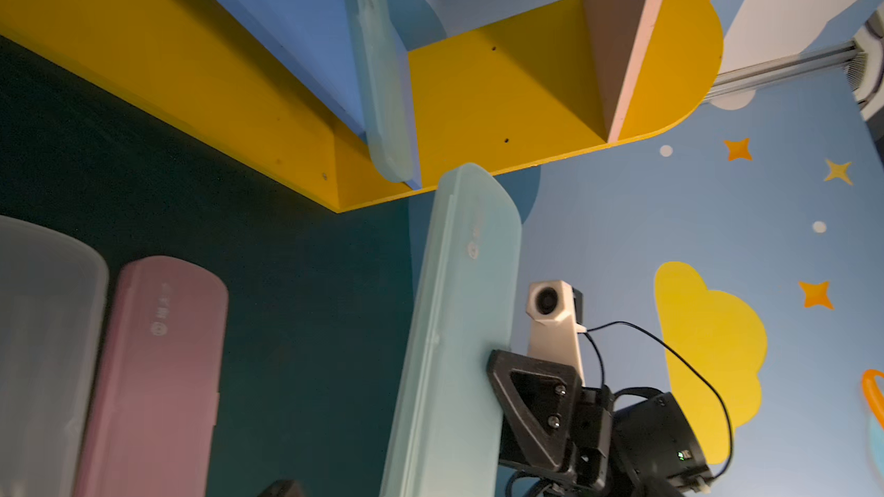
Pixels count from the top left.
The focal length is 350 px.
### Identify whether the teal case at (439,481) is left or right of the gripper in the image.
left

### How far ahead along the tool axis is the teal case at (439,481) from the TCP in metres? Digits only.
0.049

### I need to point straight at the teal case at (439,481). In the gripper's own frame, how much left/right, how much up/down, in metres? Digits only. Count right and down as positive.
[-0.016, 0.066]

